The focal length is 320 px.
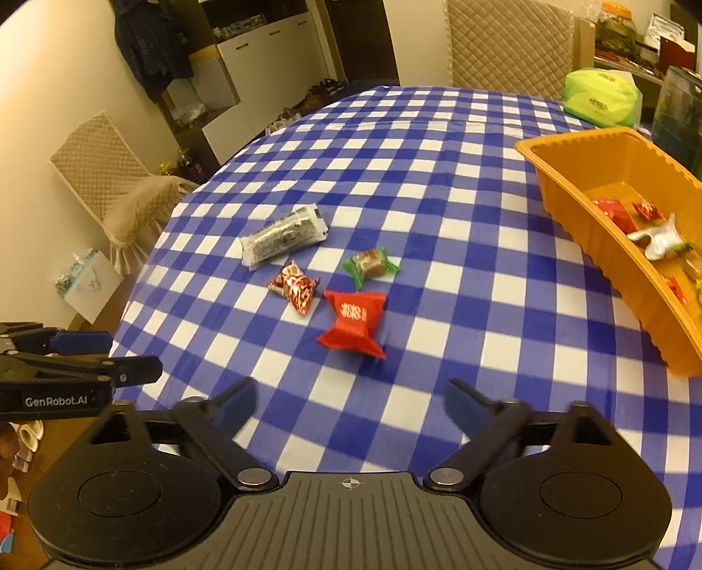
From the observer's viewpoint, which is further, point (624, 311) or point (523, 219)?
point (523, 219)

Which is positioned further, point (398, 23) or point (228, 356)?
point (398, 23)

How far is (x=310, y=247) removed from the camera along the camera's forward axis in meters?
0.319

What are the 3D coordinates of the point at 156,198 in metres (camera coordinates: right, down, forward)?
(-0.941, -0.509, 1.350)

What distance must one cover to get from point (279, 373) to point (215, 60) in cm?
231.6

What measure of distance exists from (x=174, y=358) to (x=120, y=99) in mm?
2139

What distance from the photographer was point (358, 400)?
22.0 cm

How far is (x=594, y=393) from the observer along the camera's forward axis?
0.577ft

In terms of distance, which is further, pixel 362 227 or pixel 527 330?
pixel 362 227

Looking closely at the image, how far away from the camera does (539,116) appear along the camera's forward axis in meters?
0.401

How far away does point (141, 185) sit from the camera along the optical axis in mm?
1410

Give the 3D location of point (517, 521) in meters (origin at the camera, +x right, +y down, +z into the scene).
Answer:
(0.029, 0.037, 0.041)

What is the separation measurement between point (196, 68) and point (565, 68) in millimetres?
2200

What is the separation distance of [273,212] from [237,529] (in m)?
0.359

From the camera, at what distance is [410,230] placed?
0.982 ft

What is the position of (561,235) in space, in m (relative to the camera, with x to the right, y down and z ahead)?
(0.200, -0.064, 0.258)

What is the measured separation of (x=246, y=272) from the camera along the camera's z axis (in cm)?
32.1

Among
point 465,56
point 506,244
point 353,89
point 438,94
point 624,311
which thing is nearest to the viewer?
point 624,311

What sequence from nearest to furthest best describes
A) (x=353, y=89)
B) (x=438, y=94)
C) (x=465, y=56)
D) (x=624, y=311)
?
(x=624, y=311) < (x=438, y=94) < (x=465, y=56) < (x=353, y=89)

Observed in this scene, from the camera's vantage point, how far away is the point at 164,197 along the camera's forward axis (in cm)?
138.0

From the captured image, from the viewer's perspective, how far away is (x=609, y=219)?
0.177 meters

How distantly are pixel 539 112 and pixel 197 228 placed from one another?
0.561 metres

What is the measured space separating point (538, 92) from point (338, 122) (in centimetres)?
80.5
